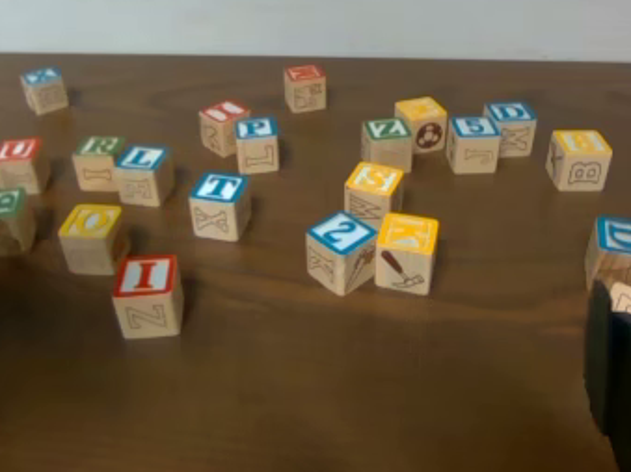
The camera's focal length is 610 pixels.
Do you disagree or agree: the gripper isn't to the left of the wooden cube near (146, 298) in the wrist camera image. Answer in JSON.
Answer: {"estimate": "agree"}
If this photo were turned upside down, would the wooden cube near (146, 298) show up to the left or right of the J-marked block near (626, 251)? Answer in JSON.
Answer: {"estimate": "right"}
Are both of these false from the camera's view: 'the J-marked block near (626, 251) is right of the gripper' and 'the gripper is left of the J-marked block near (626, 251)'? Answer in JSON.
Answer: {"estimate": "no"}
